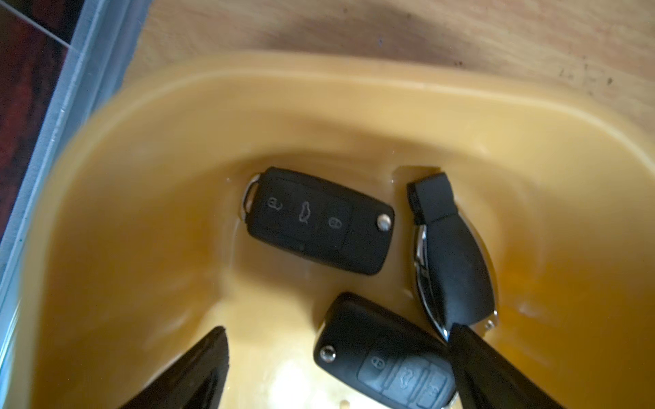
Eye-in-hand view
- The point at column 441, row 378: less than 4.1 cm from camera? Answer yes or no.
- No.
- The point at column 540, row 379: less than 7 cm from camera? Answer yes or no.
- No.
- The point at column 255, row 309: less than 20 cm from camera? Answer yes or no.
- Yes.
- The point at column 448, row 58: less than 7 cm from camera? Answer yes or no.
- No.
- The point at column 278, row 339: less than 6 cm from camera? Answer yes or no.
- No.
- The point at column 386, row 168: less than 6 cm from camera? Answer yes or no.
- No.
